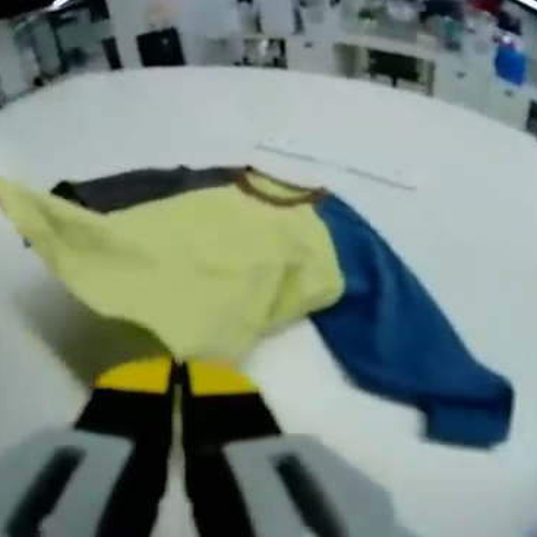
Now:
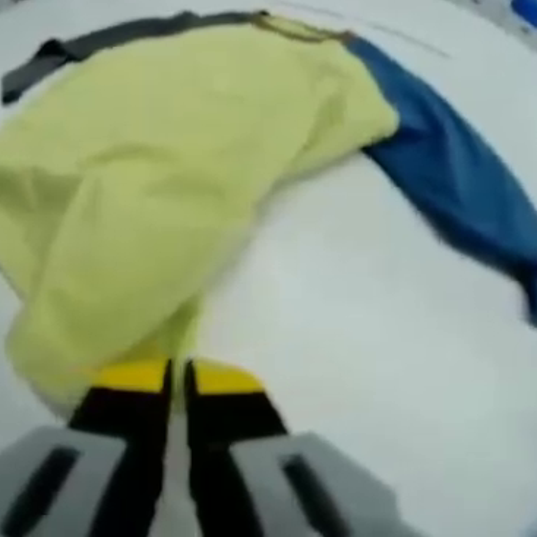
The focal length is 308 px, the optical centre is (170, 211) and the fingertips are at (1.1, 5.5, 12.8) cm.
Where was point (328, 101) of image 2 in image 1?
[289, 272]
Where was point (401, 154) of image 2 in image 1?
[339, 318]
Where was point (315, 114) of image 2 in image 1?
[276, 286]
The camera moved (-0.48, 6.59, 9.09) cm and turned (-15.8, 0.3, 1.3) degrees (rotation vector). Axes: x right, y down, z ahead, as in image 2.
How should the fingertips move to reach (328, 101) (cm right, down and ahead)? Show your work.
Match in image 1: (289, 272)
Lens distortion: too large to triangulate
Depth ≈ 19.4 cm
Right of the camera ≈ 11.5 cm
Down from the camera ≈ -8.0 cm
Offset = (right, down, depth) − fingertips = (11.5, -8.0, 19.4) − (1.1, 5.5, 12.8) = (10.4, -13.5, 6.6) cm
Would the fingertips close on that exact spot? no
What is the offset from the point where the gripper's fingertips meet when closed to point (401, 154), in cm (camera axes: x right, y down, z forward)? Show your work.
Match in image 1: (339, 318)
Lens distortion: too large to triangulate
Depth ≈ 16.0 cm
Right of the camera ≈ 15.3 cm
Down from the camera ≈ -3.8 cm
Offset = (right, down, depth) − fingertips = (15.3, -3.8, 16.0) − (1.1, 5.5, 12.8) = (14.2, -9.3, 3.2) cm
Would the fingertips close on that exact spot? no
